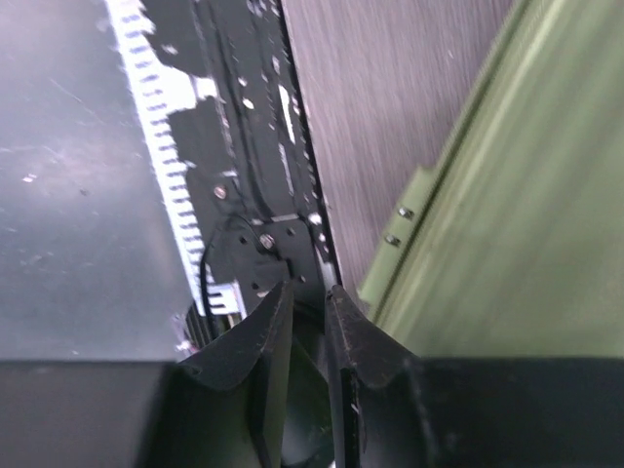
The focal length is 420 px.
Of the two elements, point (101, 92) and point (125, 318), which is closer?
point (101, 92)

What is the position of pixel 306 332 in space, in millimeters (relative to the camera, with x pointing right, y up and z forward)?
(-4, -75, 319)

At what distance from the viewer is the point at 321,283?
0.345m

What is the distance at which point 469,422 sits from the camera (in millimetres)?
30

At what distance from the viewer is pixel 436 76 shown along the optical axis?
0.961 ft

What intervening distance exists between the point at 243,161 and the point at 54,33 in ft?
0.587

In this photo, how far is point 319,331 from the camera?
13.10 inches

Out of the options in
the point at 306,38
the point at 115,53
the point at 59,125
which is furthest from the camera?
the point at 59,125

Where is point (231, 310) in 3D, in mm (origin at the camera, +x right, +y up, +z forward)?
(-71, -68, 372)

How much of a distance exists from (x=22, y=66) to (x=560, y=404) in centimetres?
42.8

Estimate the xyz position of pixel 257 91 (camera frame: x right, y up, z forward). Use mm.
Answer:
(-40, 107, 317)

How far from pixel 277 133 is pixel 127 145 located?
0.415ft

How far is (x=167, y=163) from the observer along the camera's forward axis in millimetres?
343

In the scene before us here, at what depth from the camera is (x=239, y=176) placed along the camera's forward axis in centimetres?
33.6

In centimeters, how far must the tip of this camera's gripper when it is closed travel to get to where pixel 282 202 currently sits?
19.4

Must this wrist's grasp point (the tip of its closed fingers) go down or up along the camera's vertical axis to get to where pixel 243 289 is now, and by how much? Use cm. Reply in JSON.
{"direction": "down", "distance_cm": 2.7}

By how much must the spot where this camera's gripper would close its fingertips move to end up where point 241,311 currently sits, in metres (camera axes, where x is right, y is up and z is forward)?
(-0.060, -0.048, 0.220)

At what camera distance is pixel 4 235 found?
15.33 inches

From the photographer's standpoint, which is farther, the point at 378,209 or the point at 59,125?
the point at 59,125

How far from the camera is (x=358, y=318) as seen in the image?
10.5 cm

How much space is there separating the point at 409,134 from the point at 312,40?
0.096 m

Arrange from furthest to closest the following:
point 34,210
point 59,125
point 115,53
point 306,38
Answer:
point 34,210 > point 59,125 > point 115,53 > point 306,38

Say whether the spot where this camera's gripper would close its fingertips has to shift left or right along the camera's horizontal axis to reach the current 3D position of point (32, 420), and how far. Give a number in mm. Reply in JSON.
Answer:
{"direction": "left", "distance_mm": 19}

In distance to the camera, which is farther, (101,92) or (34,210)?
(34,210)

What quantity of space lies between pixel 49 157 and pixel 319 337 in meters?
0.275

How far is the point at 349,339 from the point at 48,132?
0.365m

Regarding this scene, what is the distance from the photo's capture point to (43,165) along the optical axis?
14.28 inches
